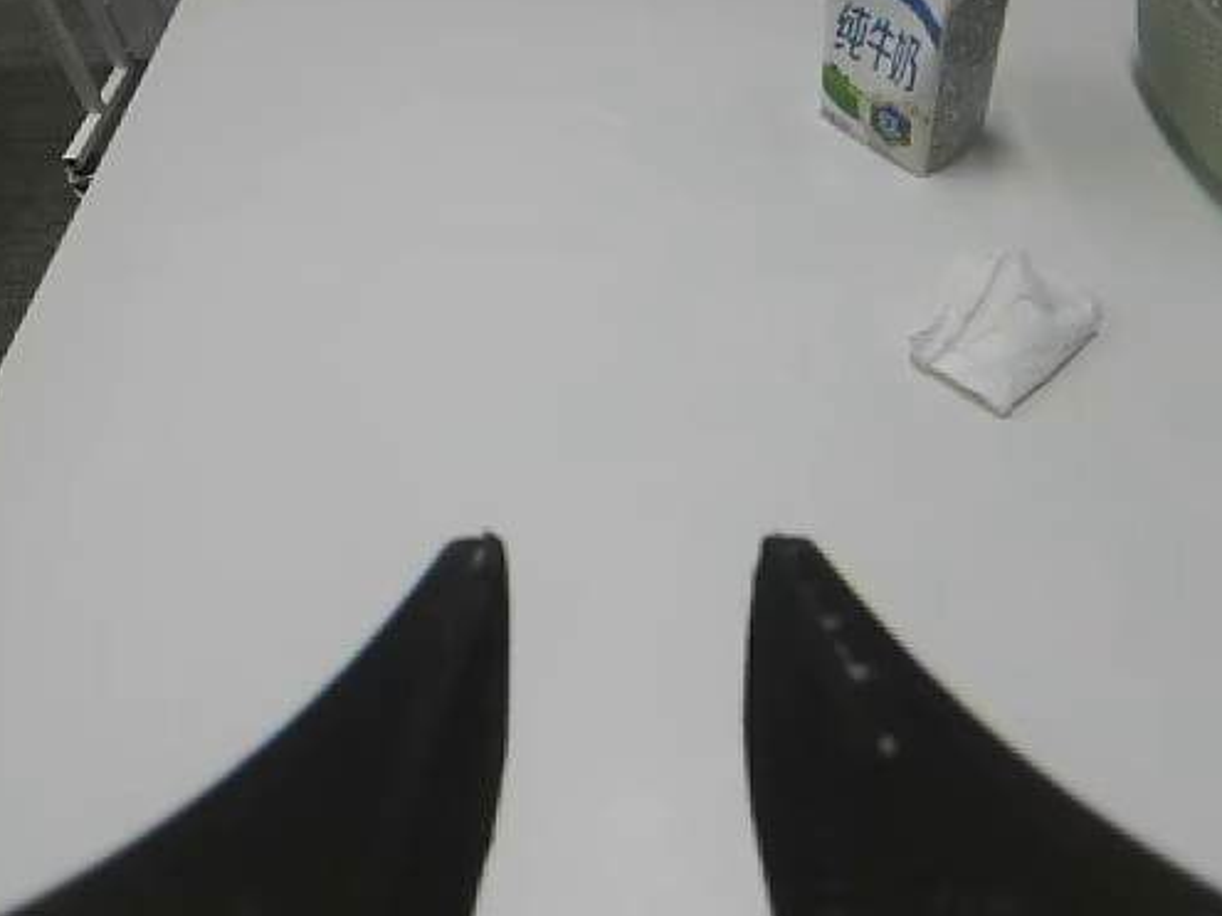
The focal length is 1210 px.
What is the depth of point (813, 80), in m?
0.565
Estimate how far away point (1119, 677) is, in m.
0.350
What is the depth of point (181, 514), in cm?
41.4
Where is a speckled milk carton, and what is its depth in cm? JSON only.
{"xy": [922, 20], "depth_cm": 44.7}
